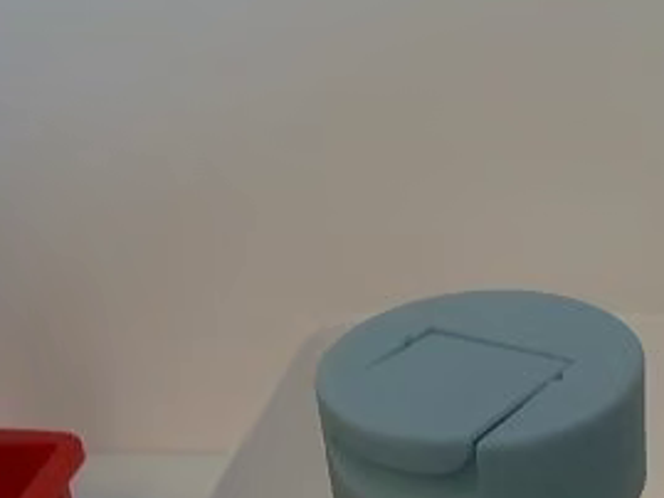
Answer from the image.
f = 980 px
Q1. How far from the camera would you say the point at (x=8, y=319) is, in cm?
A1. 52.0 centimeters

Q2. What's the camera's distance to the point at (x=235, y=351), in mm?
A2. 505 millimeters

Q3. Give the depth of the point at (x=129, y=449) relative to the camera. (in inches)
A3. 21.3 inches

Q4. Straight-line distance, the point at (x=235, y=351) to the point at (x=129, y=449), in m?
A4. 0.090 meters

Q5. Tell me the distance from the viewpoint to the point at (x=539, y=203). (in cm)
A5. 44.5 centimeters

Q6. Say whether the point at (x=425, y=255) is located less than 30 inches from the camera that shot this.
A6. yes

